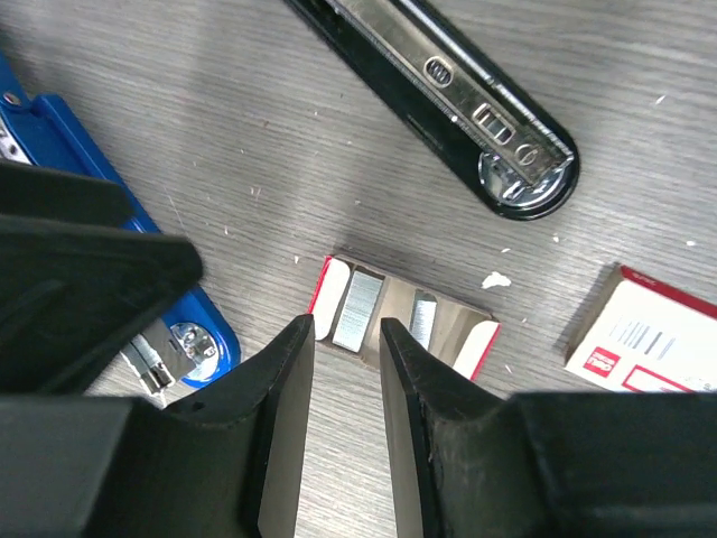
### closest to cam between point (387, 161) and point (373, 522)?
point (387, 161)

### Roughly how far is point (362, 57) from point (164, 104) in the actual scene?
around 0.09 metres

### How much is the distance from point (269, 471) to point (373, 522)?
around 0.17 metres

### Estimate the distance that separates point (588, 64) and point (387, 161).
around 0.08 metres

### Report the depth value at point (588, 64).
around 0.15 metres

